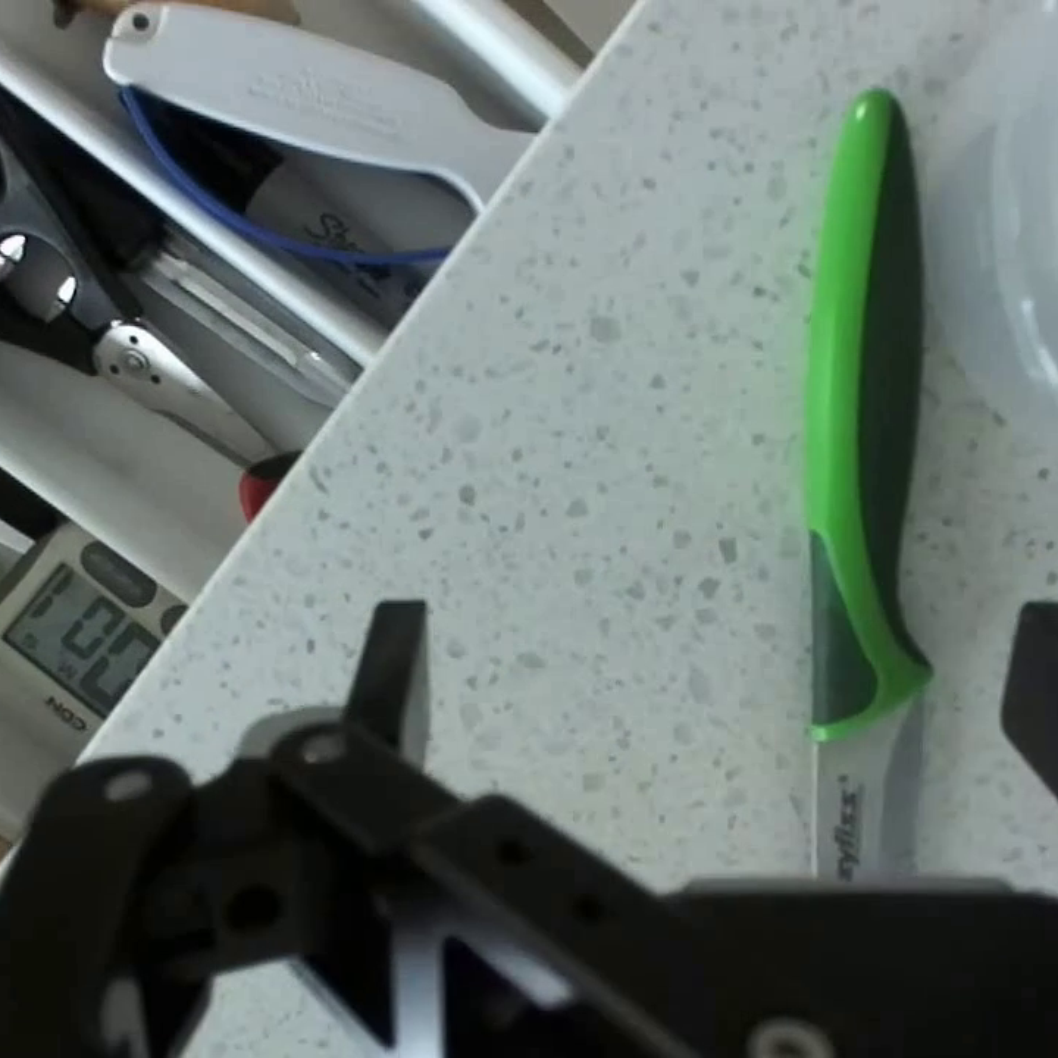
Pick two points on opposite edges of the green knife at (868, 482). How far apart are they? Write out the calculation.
Physical span ~ 2.0 cm
Edge pixels: (804, 484), (909, 482)
Span in pixels = sqrt((909 - 804)**2 + (484 - 482)**2) = 105 px
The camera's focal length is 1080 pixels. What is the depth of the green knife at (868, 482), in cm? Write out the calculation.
Depth = focal length * physical span / span in pixels = 1080 * 2.0 / 105 = 20.6 cm
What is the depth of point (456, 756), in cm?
21.9
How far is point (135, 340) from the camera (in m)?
0.34
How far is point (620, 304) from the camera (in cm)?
20.6
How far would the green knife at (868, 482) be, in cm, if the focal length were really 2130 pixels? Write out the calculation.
Depth = focal length * physical span / span in pixels = 2130 * 2.0 / 105 = 40.6 cm
